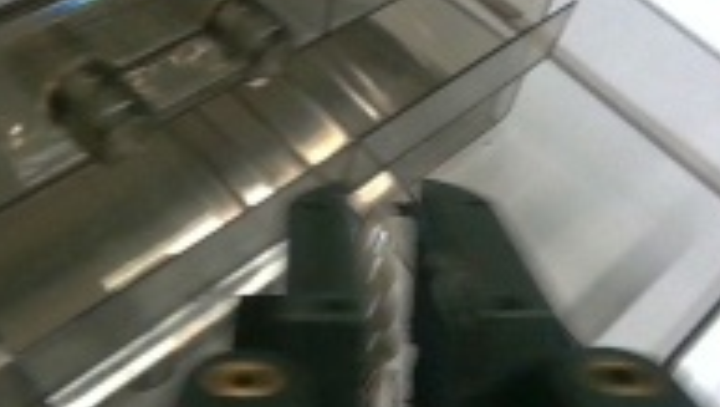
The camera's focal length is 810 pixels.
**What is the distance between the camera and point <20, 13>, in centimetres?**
9.2 cm

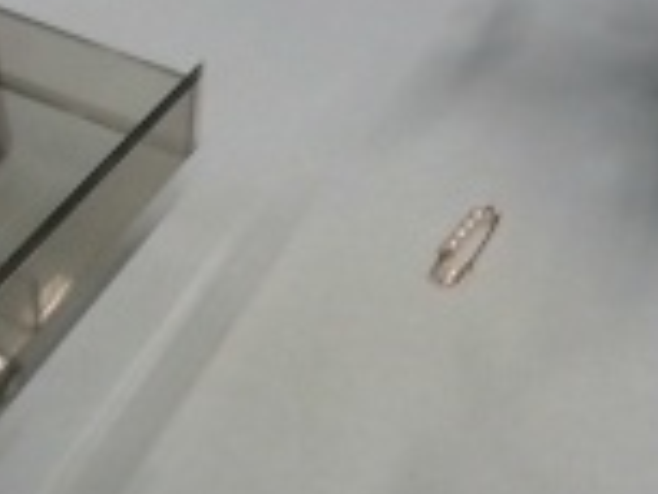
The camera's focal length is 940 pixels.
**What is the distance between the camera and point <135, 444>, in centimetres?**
23.6 cm

